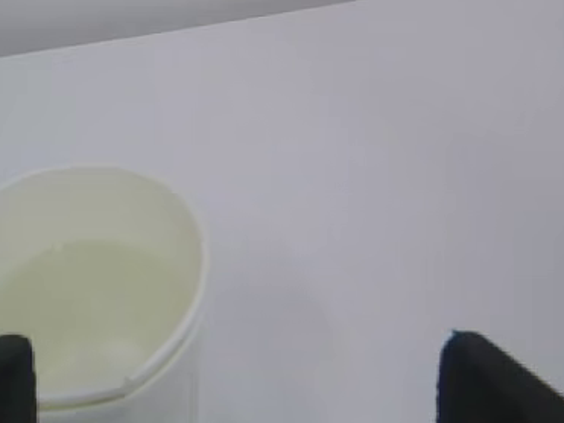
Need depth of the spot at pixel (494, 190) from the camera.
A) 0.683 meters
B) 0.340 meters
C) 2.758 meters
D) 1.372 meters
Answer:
B)
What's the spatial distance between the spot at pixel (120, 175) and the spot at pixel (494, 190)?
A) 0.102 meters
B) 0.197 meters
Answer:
B)
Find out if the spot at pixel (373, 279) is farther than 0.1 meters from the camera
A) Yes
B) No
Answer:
A)
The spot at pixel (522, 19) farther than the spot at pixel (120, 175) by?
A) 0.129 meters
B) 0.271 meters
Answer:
B)
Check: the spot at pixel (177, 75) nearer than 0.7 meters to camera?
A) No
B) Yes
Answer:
B)
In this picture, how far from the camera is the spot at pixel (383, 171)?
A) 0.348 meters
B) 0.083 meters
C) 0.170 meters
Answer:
A)
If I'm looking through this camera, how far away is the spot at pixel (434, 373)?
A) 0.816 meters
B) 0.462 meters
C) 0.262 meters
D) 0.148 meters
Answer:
C)
